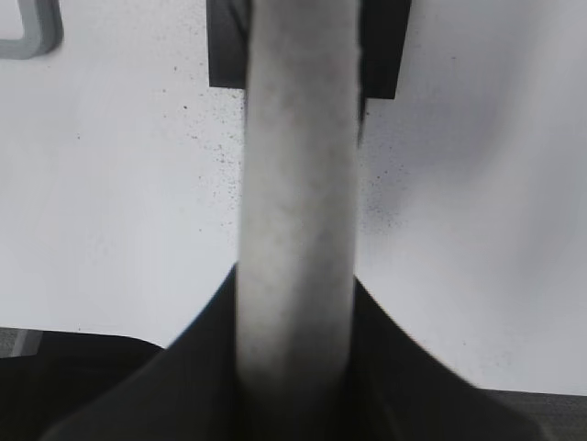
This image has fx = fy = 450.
Between the surface at 418,113 and the surface at 282,347, the distance is 6 inches.
The estimated distance from the surface at 308,393 to the surface at 472,145 is 7 inches.
The photo places the surface at 308,393 at a depth of 3 inches.
distance from the surface at 175,109 to the surface at 94,320 is roughly 6 inches
The surface at 371,263 is farther from the camera than the surface at 418,113 by 2 inches.
The distance from the camera to the surface at 94,320 is 11 inches.
Looking through the camera, the surface at 472,145 is about 8 inches away.
The distance from the camera to the surface at 175,109 is 8 inches.
